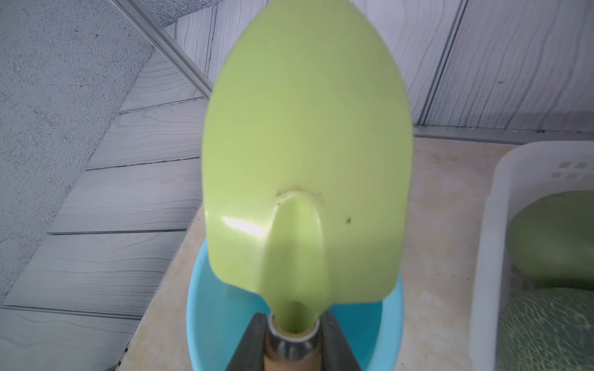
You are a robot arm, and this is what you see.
Question: Estimate the camera's range to the point at [127, 273]. (Unit: mm) No need to be exact. Answer in JSON.
Answer: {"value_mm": 502}

Question: Estimate the camera's range to the point at [459, 288]. (Unit: mm) No need to be exact. Answer in JSON.
Answer: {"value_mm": 271}

Question: Estimate the camera's range to the point at [448, 301]. (Unit: mm) No need to be exact. Answer in JSON.
Answer: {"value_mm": 271}

Question: Estimate the camera's range to the point at [436, 332]. (Unit: mm) No need to be exact. Answer in JSON.
Answer: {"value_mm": 265}

Question: Estimate the camera's range to the point at [193, 334]. (Unit: mm) No need to be exact. Answer in JSON.
Answer: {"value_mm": 198}

Question: Estimate the camera's range to the point at [132, 165]. (Unit: mm) No need to be exact. Answer in JSON.
Answer: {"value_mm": 468}

